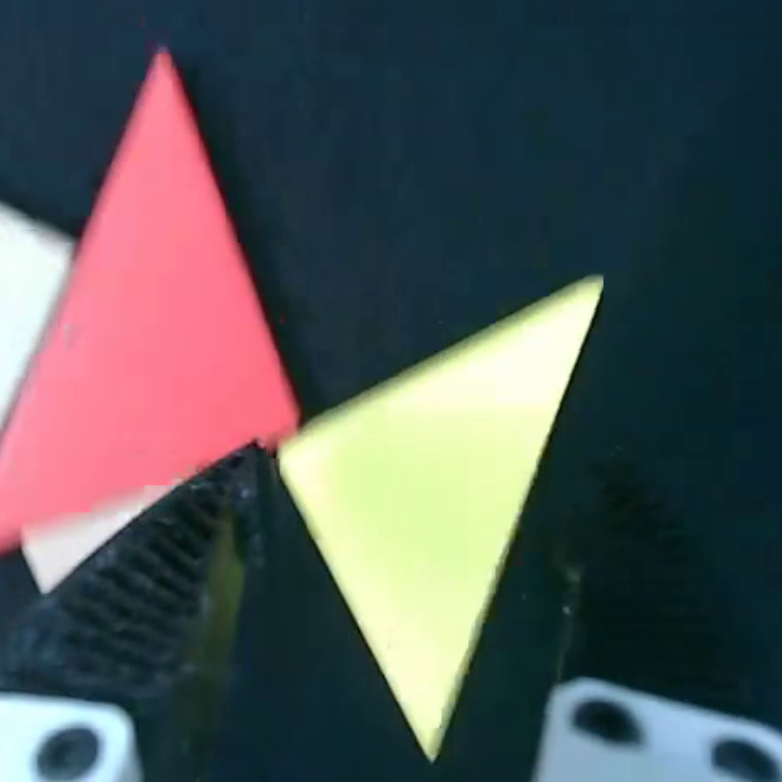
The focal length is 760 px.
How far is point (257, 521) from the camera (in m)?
0.12
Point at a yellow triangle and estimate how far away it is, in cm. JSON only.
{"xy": [444, 477], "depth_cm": 15.0}
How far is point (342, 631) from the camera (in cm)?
15.5
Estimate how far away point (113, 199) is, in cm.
13.6
